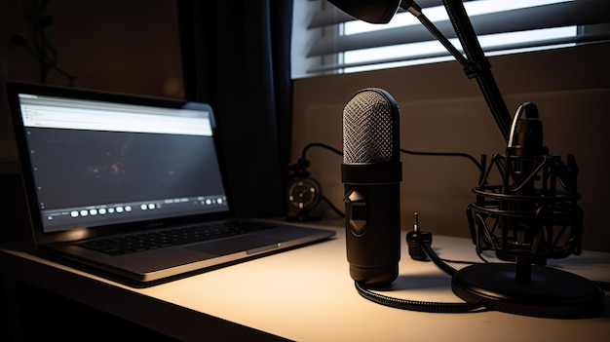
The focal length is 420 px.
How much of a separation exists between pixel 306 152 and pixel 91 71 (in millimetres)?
684

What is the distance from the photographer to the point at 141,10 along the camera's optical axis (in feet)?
4.38

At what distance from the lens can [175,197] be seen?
90 cm

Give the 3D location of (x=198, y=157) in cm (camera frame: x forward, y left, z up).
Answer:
(97, 25, 3)

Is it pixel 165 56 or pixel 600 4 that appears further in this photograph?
pixel 165 56

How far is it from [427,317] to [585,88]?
597 millimetres

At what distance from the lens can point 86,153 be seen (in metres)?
0.78

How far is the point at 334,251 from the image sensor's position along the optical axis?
27.9 inches

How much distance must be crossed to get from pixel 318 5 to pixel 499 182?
0.70 metres

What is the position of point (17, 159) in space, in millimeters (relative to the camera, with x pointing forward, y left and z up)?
(1012, 697, 28)

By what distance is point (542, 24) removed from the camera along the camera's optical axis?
0.83 m

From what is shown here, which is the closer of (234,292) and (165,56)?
(234,292)

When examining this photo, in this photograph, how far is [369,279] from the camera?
487 millimetres

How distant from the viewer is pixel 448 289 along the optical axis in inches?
19.8

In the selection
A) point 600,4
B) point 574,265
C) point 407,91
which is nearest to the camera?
point 574,265

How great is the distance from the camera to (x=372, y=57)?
1107 mm

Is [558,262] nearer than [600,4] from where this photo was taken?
Yes

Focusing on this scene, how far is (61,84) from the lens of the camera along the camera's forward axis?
1.18m

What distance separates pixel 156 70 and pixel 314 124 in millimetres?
583

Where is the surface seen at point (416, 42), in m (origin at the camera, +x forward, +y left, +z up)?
(0.98, -0.26, 0.30)

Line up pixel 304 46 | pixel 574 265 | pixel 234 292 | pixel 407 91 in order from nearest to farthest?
pixel 234 292 → pixel 574 265 → pixel 407 91 → pixel 304 46

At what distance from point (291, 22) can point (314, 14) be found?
13cm

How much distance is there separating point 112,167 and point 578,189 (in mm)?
883
